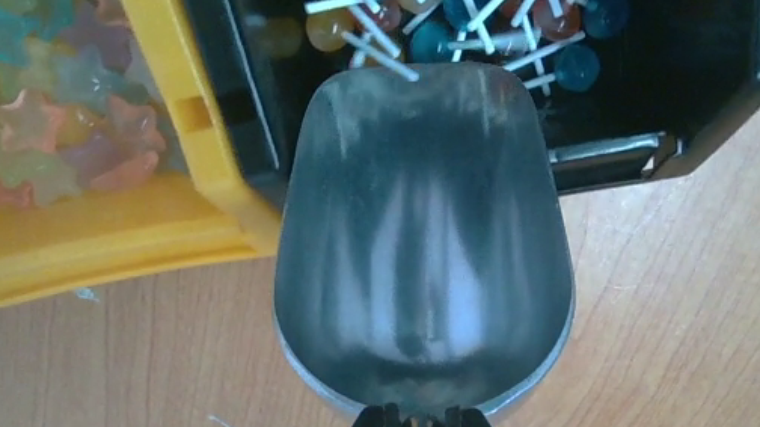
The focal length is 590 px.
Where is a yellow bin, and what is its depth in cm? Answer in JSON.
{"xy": [5, 257], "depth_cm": 18.0}
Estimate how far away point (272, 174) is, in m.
0.134
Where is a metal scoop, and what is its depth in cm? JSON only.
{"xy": [422, 279], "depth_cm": 11.7}
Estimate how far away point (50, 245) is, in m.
0.180
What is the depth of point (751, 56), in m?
0.119
